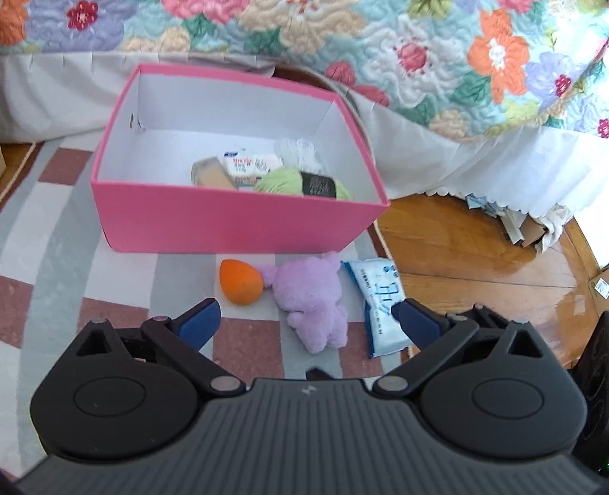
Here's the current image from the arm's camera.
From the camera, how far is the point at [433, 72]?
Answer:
31.7cm
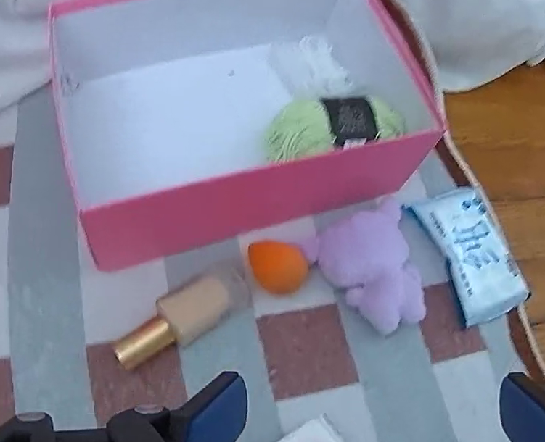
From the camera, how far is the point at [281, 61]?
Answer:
53.3cm
